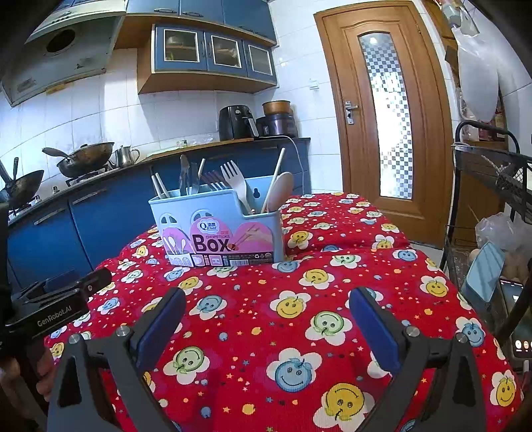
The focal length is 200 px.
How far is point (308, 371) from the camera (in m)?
0.12
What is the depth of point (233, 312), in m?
0.19
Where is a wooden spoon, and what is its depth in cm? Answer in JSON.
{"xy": [281, 192], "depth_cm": 22.3}
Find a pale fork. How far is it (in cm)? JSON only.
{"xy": [238, 183], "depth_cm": 29.4}
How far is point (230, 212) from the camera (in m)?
0.25
